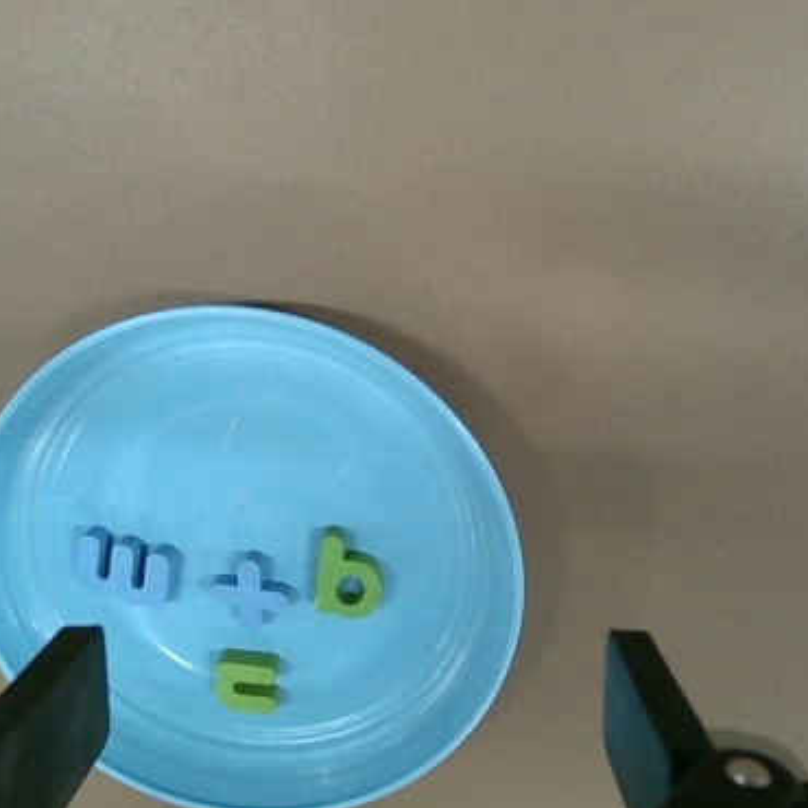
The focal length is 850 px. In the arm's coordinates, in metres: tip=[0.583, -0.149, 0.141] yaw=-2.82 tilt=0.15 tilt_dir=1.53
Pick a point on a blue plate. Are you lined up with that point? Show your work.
Blue plate: at (424, 457)
Going straight down, the gripper lands at: (400, 442)
Error right in the image ≈ 0.009 m
Error up in the image ≈ -0.005 m
Image right, in the arm's axes = (cos(yaw), sin(yaw)) = (cos(-2.82), sin(-2.82)) = (-0.949, -0.316)
Image up, in the arm's axes = (-sin(yaw), cos(yaw)) = (0.316, -0.949)
Move = error right × image right + error up × image up = 0.009 × (-0.949, -0.316) + (-0.005) × (0.316, -0.949) = (-0.010, 0.002) m
Goal = tip + move = (0.583, -0.149) + (-0.010, 0.002) = (0.573, -0.147) m
Length of the move = √((-0.010)² + 0.002²) = 0.010 m
Lined up (within 0.02 m)? 0.010 < 0.02, so yes
